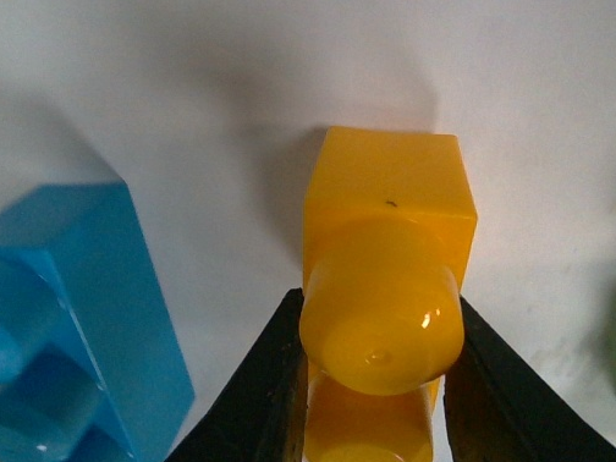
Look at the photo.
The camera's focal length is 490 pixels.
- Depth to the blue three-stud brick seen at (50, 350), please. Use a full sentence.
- The z-distance from the camera to the blue three-stud brick seen at (50, 350) is 13.2 centimetres.
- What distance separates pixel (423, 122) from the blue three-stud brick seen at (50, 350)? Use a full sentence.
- The 3D distance between pixel (423, 122) and the blue three-stud brick seen at (50, 350) comes to 11.3 centimetres.
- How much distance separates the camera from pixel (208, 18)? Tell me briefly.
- The scene depth at pixel (208, 18) is 11.4 centimetres.
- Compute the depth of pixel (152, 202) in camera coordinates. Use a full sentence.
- From where the picture was taken, pixel (152, 202) is about 14.5 centimetres away.
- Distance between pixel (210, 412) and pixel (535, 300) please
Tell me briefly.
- The distance separating pixel (210, 412) and pixel (535, 300) is roughly 10.5 centimetres.
